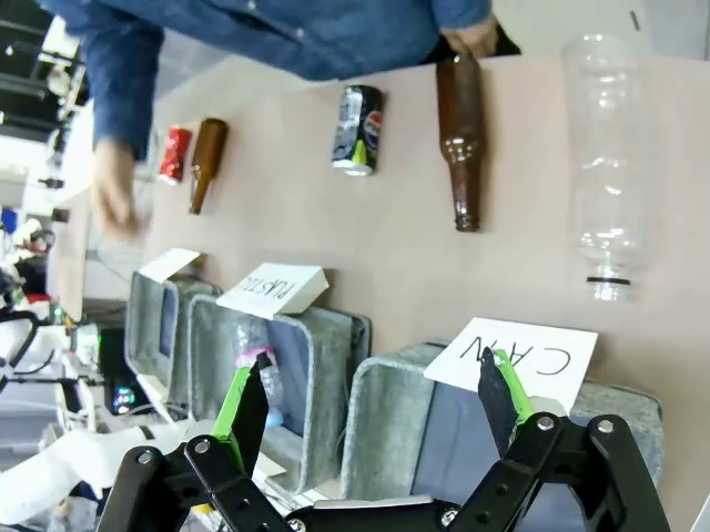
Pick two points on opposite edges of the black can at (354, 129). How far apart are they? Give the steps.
Real span ~ 5.5 cm
Endpoints: (337, 127), (380, 133)
Span in pixels = sqrt((380 - 337)**2 + (133 - 127)**2) = 43 px
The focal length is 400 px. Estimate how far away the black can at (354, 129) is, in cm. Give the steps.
Depth = focal length * real span / span in pixels = 400 * 5.5 / 43 = 51.2 cm
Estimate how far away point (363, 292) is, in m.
0.504
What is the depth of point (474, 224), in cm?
39.1
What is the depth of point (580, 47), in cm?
31.4
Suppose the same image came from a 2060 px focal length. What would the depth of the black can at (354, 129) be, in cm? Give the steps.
Depth = focal length * real span / span in pixels = 2060 * 5.5 / 43 = 263.5 cm
